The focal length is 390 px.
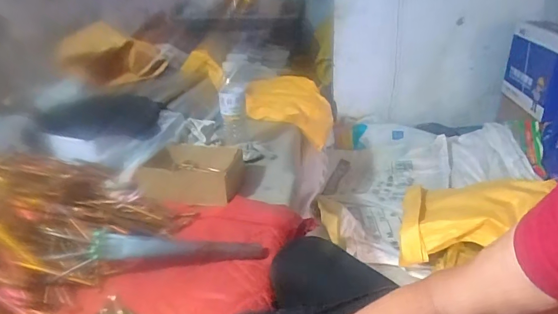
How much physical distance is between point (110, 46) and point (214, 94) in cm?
33.5

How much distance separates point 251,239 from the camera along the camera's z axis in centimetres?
64.7

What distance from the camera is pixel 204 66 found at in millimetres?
1236

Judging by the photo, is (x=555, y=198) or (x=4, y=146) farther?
(x=4, y=146)

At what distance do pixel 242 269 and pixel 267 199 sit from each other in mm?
248

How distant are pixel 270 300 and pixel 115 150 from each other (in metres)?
0.552

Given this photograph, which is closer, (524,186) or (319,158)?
(524,186)

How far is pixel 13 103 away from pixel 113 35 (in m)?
0.379

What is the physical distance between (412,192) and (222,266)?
97.7 cm

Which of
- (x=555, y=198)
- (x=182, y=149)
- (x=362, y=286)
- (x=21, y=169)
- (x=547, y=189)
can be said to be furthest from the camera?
(x=547, y=189)

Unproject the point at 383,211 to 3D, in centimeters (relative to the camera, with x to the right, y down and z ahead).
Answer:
(39.6, 20.4, 144.6)

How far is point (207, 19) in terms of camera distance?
2.444 meters

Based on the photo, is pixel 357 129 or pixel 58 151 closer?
pixel 58 151

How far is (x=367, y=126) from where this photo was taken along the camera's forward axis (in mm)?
1890

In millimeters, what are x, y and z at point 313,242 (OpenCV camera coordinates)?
(48, 120, 537)

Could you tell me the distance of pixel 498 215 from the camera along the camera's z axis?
1065 millimetres

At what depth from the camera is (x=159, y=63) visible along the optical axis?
48.47 inches

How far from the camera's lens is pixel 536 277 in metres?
0.260

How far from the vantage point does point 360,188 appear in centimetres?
163.1

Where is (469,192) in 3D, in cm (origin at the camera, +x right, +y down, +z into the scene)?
(58.8, 10.8, 117.7)

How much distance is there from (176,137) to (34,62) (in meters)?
0.604

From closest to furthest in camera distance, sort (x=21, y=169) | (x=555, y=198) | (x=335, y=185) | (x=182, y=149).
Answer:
(x=555, y=198)
(x=21, y=169)
(x=182, y=149)
(x=335, y=185)

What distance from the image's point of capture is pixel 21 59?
117.1 centimetres
